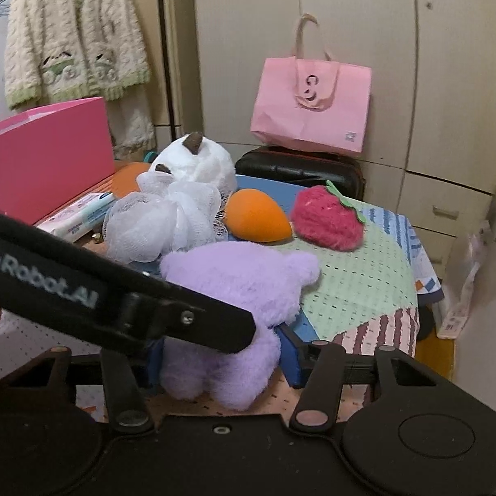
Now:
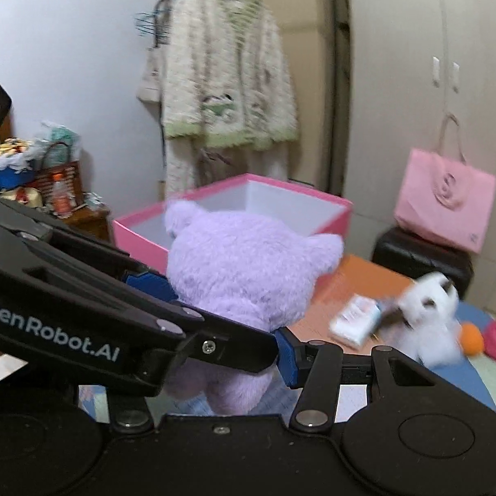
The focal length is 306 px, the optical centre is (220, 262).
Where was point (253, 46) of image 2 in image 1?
[93, 1]
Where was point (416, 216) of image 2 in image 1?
[275, 125]
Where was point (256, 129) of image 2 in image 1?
[103, 79]
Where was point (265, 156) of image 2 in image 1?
[123, 105]
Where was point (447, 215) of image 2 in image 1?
[314, 117]
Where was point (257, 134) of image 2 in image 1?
[104, 84]
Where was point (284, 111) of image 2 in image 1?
[132, 56]
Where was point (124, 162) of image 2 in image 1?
out of view
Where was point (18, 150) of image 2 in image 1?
out of view
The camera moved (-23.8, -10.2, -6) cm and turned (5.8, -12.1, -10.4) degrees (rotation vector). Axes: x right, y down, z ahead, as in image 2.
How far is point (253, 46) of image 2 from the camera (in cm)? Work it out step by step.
Match in image 1: (93, 1)
Lens distortion: too large to triangulate
Depth ≈ 92.9 cm
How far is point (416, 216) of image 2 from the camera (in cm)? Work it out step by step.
Match in image 1: (275, 125)
Lens distortion: too large to triangulate
Depth ≈ 79.8 cm
